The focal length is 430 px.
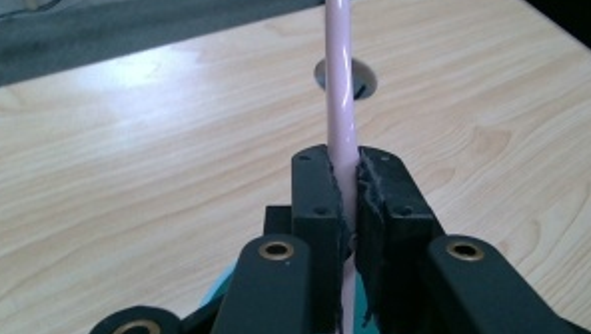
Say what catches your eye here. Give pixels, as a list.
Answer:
- shaft (338, 89)

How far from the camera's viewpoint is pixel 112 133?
271 mm

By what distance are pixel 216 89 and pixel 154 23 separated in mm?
1125

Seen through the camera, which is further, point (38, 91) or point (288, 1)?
point (288, 1)

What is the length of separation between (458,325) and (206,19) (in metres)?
1.42

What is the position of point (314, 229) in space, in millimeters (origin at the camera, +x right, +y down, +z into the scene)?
(4, 12, 81)

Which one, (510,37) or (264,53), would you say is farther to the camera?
(510,37)

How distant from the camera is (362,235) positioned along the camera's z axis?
0.10m

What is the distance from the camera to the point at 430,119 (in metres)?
0.33

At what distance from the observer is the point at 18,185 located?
24.0 centimetres

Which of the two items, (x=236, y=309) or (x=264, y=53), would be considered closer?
(x=236, y=309)

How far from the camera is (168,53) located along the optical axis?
0.32 m

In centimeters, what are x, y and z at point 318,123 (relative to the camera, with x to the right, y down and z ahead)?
(1.6, -3.1, 30.6)

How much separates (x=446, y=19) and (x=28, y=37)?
3.859ft

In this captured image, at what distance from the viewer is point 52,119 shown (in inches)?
10.66

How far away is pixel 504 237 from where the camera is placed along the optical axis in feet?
0.89

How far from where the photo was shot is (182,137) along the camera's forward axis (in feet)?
0.92

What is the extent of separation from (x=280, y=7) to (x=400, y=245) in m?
1.50
